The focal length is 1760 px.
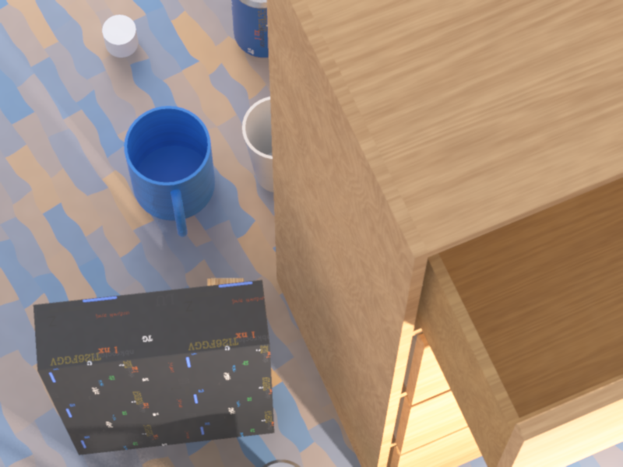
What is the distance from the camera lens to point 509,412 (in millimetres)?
1122

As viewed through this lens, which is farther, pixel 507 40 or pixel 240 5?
pixel 240 5

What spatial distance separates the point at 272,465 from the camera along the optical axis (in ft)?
5.31

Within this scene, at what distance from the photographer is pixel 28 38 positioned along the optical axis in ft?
6.31

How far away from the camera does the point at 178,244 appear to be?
1.84 meters

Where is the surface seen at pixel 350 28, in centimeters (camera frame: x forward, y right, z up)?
(117.3, 2.6, 13.6)

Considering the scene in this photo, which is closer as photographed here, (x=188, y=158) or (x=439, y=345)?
(x=439, y=345)

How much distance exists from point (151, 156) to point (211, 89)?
4.02 inches

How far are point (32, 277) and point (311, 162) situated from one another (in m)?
0.57

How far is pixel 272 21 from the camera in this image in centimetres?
127.0

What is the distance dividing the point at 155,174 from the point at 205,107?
0.10 metres

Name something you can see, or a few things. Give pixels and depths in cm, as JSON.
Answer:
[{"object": "box", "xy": [158, 366], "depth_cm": 150.8}, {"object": "mug", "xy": [170, 159], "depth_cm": 186.8}]

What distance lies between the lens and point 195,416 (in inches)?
65.89

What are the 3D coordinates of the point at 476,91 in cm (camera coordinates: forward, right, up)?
(115.7, 10.9, 9.3)

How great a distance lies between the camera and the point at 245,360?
1.52 meters

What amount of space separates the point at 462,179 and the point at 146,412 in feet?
1.96

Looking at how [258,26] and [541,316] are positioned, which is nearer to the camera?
[541,316]

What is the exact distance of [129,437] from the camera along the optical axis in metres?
1.71
